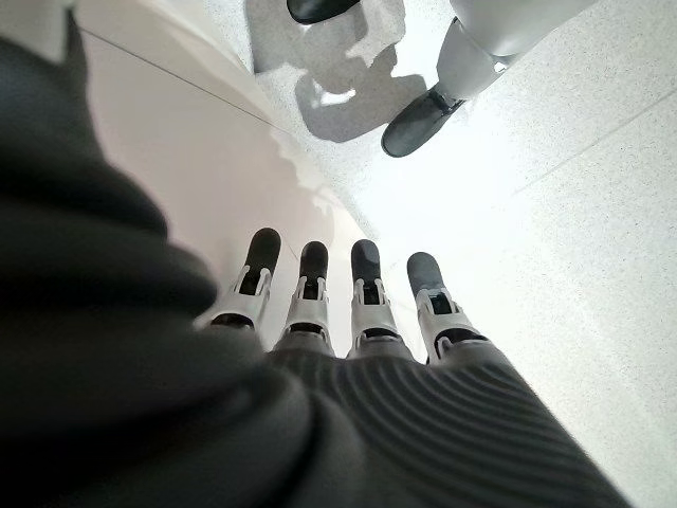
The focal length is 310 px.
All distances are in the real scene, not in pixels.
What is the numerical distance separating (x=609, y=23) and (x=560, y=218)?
11.87 inches

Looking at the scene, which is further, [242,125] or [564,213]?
[564,213]

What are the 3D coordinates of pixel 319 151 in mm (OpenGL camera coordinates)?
(13, 184, -549)

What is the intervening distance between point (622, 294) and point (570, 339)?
0.11 metres

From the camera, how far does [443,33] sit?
0.49 metres

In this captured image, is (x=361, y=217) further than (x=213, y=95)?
Yes

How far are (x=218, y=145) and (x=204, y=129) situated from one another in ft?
0.04

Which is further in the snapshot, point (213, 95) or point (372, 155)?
point (372, 155)

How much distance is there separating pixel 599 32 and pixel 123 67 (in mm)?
665

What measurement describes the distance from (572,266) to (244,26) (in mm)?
683

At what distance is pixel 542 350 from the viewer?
0.56 m

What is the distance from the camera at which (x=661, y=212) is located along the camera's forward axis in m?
0.50

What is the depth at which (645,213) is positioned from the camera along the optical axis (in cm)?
50.3

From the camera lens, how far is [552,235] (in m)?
0.53

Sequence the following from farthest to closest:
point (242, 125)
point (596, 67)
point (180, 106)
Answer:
1. point (596, 67)
2. point (242, 125)
3. point (180, 106)

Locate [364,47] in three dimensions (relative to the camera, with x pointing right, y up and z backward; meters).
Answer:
(0.083, 0.338, -0.506)

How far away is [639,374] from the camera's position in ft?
1.79

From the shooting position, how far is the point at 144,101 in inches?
6.10

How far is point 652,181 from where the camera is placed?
0.49m

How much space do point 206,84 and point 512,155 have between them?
0.49 m

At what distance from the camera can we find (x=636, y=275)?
0.52 m

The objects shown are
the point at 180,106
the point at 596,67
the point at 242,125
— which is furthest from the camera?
the point at 596,67

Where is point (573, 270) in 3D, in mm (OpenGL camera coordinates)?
(446, -23, -535)
